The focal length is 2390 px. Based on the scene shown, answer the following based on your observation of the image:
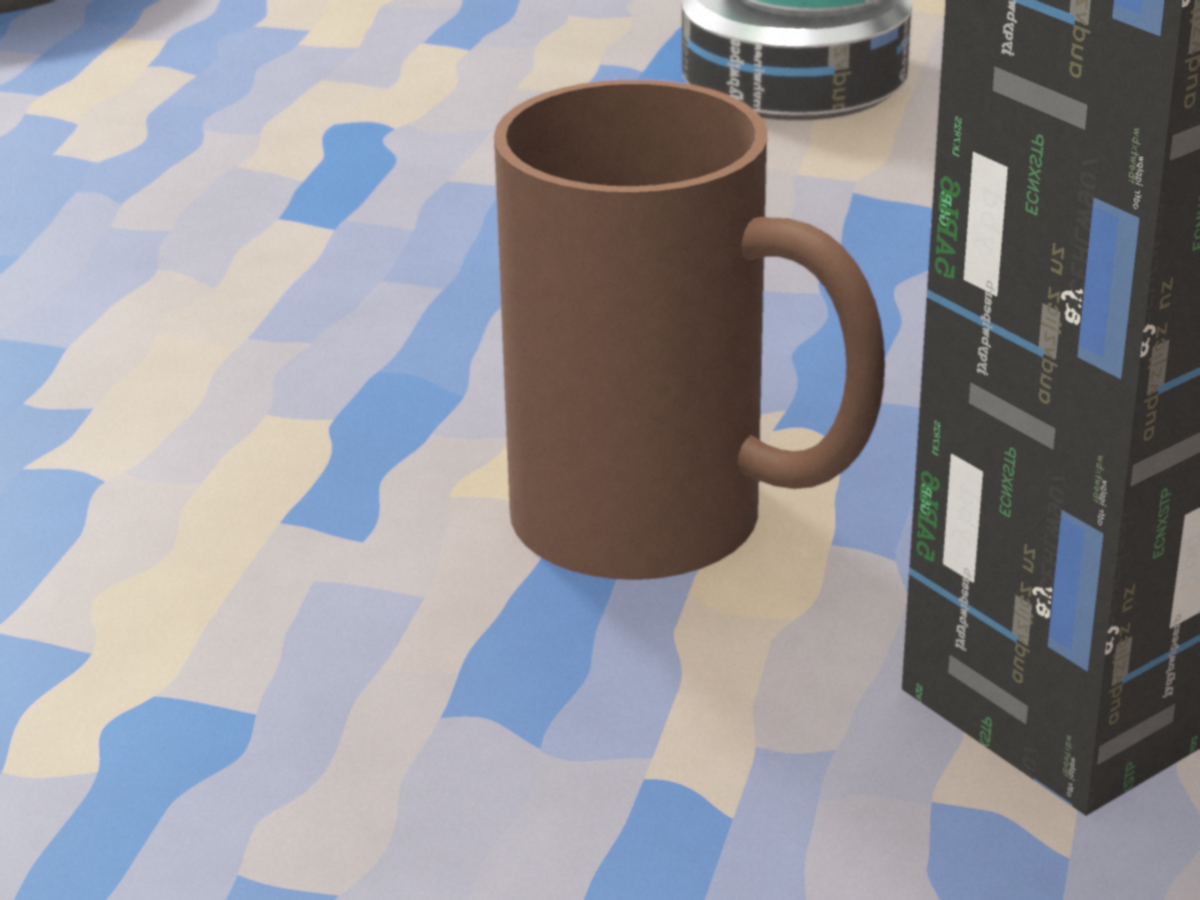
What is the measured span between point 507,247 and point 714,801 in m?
0.147

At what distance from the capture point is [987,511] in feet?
1.739

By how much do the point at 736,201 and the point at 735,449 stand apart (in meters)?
0.071

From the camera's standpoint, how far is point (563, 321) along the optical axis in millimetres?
586

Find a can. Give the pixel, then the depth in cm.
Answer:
(797, 57), 85.2 cm

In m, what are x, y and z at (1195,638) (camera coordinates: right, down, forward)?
(0.133, 0.042, 0.535)

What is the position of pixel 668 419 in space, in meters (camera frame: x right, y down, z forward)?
(0.017, -0.008, 0.597)

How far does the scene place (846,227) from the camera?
794 millimetres

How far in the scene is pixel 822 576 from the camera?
621mm

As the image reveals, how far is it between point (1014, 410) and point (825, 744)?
0.100 metres

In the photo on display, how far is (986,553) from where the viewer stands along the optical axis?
1.756ft

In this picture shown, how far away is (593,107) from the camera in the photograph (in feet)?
2.034

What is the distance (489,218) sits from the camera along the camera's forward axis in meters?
0.804

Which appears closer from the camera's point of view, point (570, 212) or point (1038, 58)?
point (1038, 58)

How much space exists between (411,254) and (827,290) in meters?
0.235

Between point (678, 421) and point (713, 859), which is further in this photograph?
point (678, 421)

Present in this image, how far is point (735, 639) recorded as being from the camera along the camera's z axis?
0.598 meters

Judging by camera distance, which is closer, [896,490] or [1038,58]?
[1038,58]
